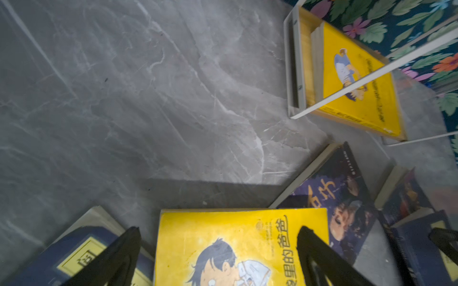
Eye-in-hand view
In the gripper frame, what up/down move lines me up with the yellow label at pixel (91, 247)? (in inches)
1.7 down

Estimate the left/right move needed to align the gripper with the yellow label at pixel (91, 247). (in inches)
4.1 to the left

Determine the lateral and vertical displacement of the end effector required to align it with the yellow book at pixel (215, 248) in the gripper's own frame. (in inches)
0.1 to the left, then 2.7 down

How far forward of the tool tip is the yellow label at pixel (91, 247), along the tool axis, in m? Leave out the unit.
0.023

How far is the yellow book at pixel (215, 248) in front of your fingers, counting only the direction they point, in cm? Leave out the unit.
3.7

